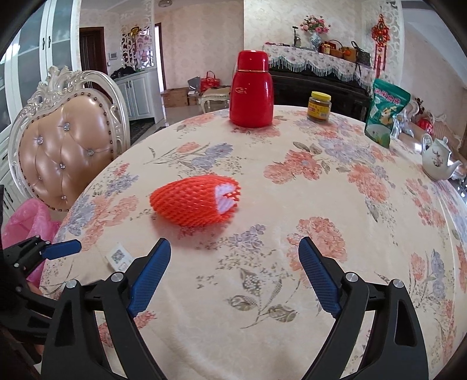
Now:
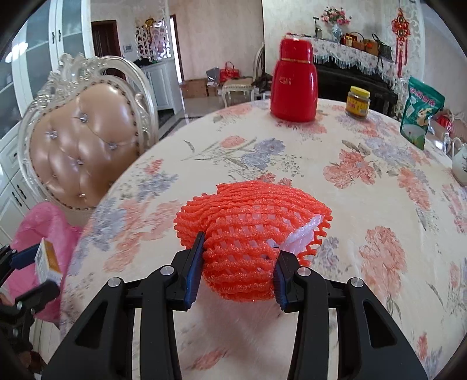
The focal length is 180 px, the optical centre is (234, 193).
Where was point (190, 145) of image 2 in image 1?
[152, 151]
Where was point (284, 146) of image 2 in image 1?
[232, 149]
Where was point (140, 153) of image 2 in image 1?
[114, 159]
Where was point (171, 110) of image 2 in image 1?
[152, 118]
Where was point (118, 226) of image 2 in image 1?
[89, 217]
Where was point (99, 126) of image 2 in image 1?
[79, 134]
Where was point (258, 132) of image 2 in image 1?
[212, 138]
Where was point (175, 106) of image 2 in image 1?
[156, 115]
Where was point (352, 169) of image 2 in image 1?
[296, 167]
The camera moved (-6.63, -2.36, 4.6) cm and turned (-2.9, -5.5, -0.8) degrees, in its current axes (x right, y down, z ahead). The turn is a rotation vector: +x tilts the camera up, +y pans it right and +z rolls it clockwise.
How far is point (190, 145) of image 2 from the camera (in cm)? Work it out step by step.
Match in image 1: (152, 151)
Lens distortion: too large to triangulate
Depth ≈ 37.8 cm
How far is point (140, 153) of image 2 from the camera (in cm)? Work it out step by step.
Match in image 1: (114, 159)
Lens distortion: too large to triangulate
Depth ≈ 47.2 cm
